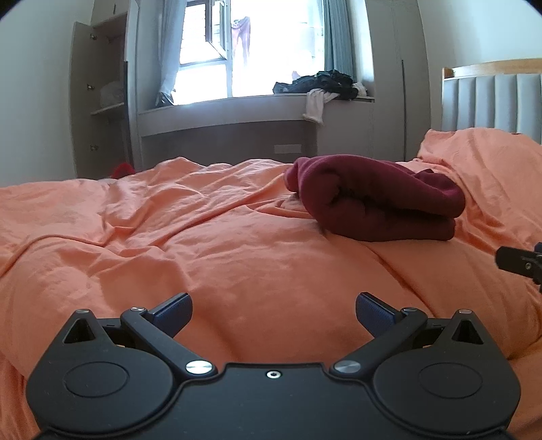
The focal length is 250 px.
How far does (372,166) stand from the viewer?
0.702 feet

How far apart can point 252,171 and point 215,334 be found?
0.54 m

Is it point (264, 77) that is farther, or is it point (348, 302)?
point (264, 77)

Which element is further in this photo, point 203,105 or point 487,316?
point 203,105

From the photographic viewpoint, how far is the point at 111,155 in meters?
2.00

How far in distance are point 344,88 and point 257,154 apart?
1.05m

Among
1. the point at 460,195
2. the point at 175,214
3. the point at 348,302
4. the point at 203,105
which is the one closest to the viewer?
the point at 348,302

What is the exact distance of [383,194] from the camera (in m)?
0.23

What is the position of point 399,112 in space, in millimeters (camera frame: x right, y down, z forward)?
(987, -978, 1707)

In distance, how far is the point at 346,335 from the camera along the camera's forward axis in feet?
0.49

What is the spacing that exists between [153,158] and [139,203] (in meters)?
1.64

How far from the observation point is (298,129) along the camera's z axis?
7.380 ft

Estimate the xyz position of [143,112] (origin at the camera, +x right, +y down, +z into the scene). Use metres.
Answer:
(-1.037, -0.954, 1.628)

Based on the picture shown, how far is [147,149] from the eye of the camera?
1.82 meters

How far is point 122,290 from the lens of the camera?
7.33 inches

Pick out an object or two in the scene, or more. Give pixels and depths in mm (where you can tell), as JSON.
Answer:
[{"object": "window bench", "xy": [237, 112]}, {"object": "orange bed cover", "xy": [203, 237], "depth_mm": 267}, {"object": "dark red garment", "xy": [376, 200], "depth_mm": 234}, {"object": "open wardrobe", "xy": [102, 102], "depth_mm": 1638}]

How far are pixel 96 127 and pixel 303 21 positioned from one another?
2.36 m

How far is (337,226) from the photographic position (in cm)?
23.2
